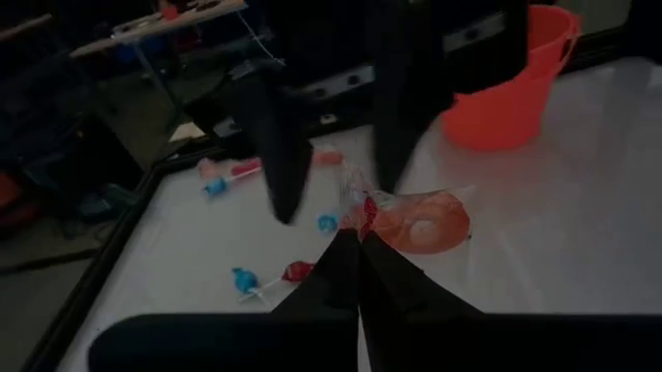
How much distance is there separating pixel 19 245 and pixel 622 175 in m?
2.920

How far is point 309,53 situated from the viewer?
0.569 feet

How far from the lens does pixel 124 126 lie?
299.4cm

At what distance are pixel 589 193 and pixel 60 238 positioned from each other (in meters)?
2.611

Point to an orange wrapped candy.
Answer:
(420,223)

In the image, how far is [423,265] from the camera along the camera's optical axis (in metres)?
0.301

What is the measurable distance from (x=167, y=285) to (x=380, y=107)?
0.339 m

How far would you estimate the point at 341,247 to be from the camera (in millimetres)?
90

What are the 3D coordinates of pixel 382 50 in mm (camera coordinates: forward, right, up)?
(144, 21, 60)

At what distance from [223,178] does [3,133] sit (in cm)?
274.0

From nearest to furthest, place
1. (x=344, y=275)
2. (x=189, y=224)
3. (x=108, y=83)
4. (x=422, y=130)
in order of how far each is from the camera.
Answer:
(x=344, y=275) → (x=422, y=130) → (x=189, y=224) → (x=108, y=83)

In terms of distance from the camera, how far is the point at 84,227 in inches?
81.34

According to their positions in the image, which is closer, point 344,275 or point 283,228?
point 344,275

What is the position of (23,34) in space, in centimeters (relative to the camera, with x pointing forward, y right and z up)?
(266.0, -248.4, 123.7)

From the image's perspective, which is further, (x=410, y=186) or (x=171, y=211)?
(x=171, y=211)

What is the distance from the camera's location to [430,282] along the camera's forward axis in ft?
0.230

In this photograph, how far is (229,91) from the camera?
0.173m

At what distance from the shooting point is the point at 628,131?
1.157 feet
